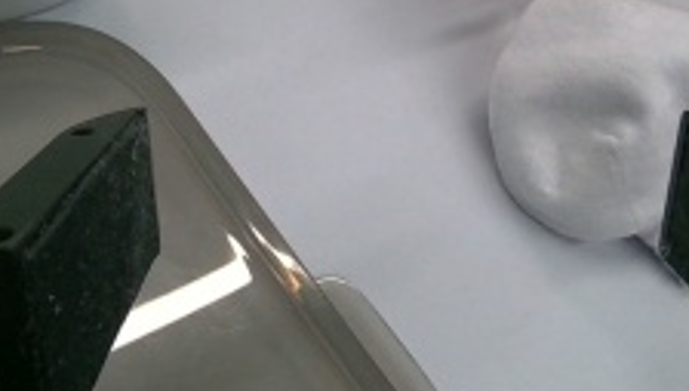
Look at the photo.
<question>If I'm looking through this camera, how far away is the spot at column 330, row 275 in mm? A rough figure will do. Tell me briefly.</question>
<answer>About 160 mm from the camera.</answer>
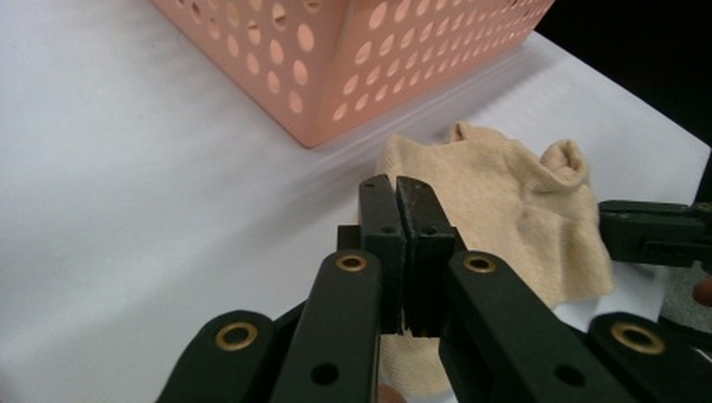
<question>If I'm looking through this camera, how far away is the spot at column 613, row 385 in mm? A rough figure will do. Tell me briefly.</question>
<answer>About 45 mm from the camera.</answer>
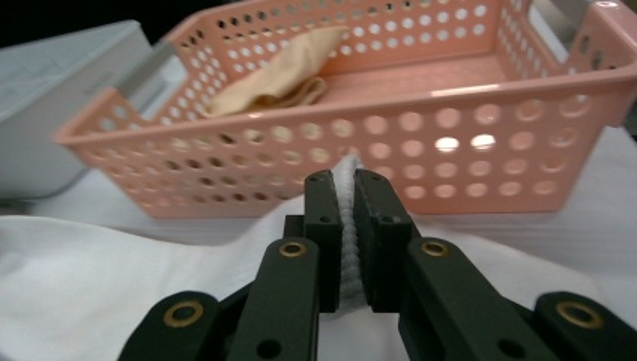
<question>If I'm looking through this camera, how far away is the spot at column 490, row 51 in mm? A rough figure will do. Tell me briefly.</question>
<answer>About 292 mm from the camera.</answer>
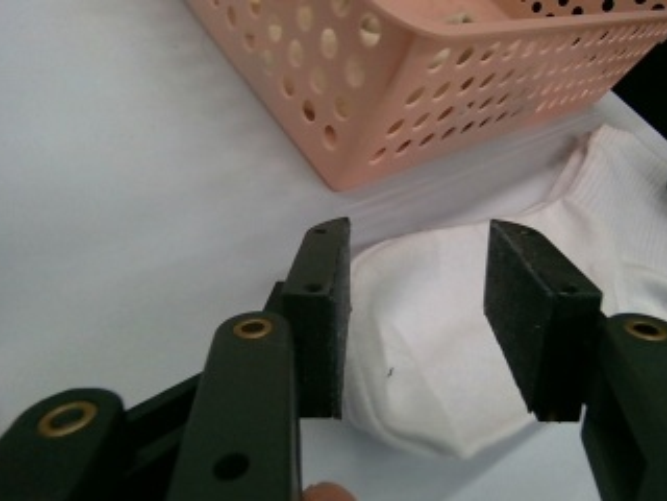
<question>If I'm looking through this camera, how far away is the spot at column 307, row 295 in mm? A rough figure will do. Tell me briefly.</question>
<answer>About 75 mm from the camera.</answer>
